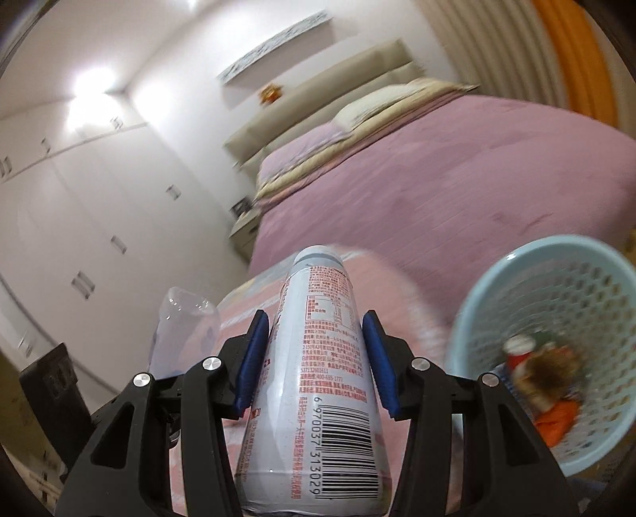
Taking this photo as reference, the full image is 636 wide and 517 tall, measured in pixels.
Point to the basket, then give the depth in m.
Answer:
(497, 303), 0.239 m

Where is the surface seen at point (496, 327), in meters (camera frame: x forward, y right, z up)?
(0.251, 0.237, -0.092)

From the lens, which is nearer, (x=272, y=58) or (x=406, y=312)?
(x=406, y=312)

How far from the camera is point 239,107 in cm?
182.8

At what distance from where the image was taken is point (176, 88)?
5.298 ft

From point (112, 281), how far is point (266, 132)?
161.0cm

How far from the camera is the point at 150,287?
1.174 meters

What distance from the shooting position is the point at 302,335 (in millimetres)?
96

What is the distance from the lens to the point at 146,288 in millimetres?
1147

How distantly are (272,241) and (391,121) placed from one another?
1.057m

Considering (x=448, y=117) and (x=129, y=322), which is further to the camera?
(x=448, y=117)

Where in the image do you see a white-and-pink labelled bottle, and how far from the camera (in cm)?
(318,378), 7.7 cm

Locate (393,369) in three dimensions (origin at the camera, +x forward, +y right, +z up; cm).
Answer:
(7.6, 2.6, -3.9)

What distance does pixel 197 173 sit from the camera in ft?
6.989

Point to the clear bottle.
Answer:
(183, 330)

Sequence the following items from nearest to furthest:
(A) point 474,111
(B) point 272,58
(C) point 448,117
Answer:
(A) point 474,111
(C) point 448,117
(B) point 272,58

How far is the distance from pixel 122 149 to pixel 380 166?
1894 millimetres

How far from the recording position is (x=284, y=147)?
65.23 inches

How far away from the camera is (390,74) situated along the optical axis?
5.222 ft

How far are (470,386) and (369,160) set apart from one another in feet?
4.239
